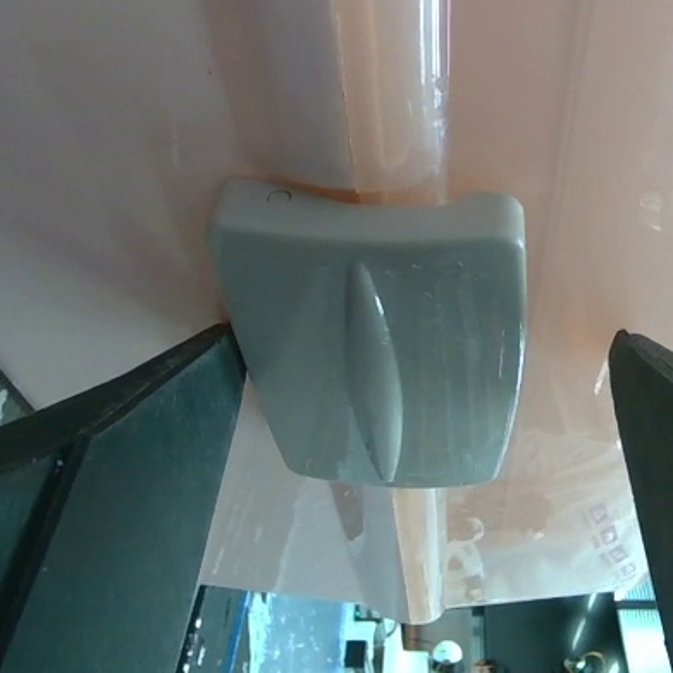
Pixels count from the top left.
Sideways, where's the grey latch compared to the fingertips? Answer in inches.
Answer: 0.3 in left.
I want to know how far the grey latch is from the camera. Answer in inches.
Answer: About 5.0 in.
